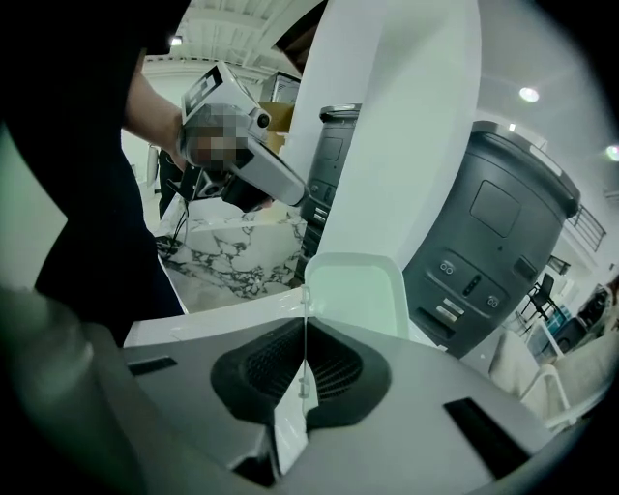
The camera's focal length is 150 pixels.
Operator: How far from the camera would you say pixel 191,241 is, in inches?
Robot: Its depth is about 12.6 inches.
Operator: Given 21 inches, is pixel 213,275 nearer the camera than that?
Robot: Yes.
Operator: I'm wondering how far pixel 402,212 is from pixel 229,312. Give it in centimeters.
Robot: 33.6 centimeters or so.
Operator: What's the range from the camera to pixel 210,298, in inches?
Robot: The camera is 17.9 inches from pixel 210,298.
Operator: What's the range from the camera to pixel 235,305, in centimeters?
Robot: Depth: 20.0 centimeters.
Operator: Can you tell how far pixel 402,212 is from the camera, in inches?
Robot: Somewhere near 9.5 inches.
